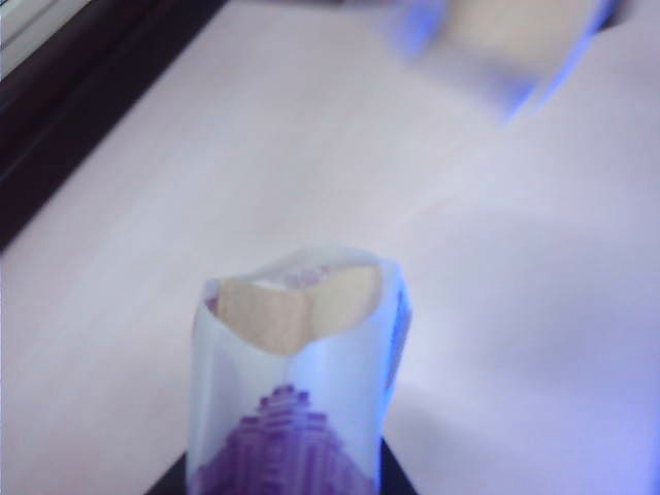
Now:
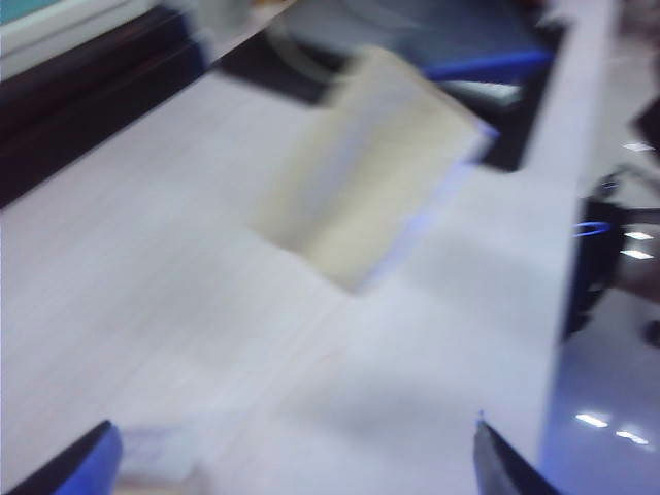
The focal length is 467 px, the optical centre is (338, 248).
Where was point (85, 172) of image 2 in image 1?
[144, 119]
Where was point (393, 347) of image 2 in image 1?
[482, 266]
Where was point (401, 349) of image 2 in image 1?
[493, 267]
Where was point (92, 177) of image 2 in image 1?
[151, 123]
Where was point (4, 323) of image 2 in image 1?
[92, 282]
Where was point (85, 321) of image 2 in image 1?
[160, 271]
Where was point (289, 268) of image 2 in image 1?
[355, 189]
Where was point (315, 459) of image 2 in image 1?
[397, 398]
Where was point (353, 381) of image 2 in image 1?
[436, 309]
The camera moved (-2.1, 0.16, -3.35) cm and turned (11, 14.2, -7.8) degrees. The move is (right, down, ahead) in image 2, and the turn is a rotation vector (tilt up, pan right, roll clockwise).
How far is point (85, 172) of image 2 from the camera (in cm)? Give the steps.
In image 1: (144, 119)
Lens distortion: small
With the camera's turn undone = (144, 119) rotated by (-11, -14.2, 7.8) degrees = (18, 165)
Shift in x = 18 - 85 = -67 px
Pixels from centre = 18 - 338 = -320 px
Depth = (focal length · move right - pixels from centre · move ahead) / shift = (467 · (-2.1) - (-320) · (-3.35)) / (-67) = (-980.7 - 1072) / (-67) = -2052.7 / (-67) = 30.6 cm
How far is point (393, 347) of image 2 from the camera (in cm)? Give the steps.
In image 1: (482, 266)
Lens distortion: small
With the camera's turn undone = (482, 266) rotated by (-11, -14.2, 7.8) degrees = (355, 367)
Shift in x = 355 - 393 = -38 px
Pixels from centre = 355 - 338 = 17 px
Depth = (focal length · move right - pixels from centre · move ahead) / shift = (467 · (-2.1) - 17 · (-3.35)) / (-38) = (-980.7 - (-56.95)) / (-38) = -923.75 / (-38) = 24.3 cm
